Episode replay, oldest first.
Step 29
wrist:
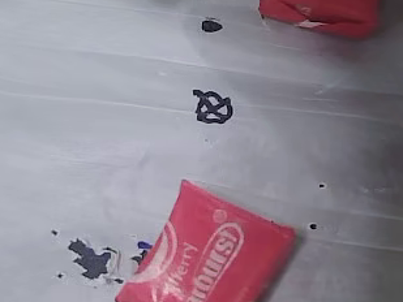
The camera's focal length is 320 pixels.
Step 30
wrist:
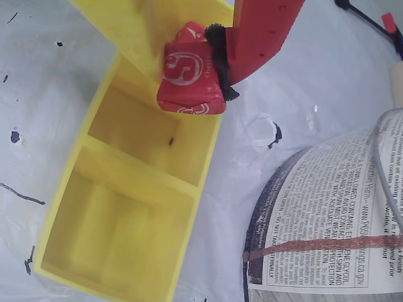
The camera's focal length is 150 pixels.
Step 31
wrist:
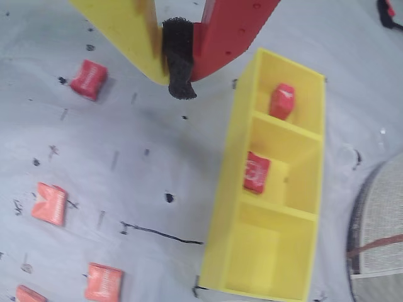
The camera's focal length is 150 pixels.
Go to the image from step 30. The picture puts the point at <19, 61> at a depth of 6.3 inches.
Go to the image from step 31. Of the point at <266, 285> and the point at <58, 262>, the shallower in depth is the point at <58, 262>.
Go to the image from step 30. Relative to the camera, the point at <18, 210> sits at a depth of 5.6 inches.
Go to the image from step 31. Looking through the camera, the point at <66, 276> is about 6.6 inches away.
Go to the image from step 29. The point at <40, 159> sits 4.8 inches from the camera.
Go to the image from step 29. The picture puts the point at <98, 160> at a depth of 4.8 inches.
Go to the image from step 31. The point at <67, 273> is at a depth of 6.7 inches.
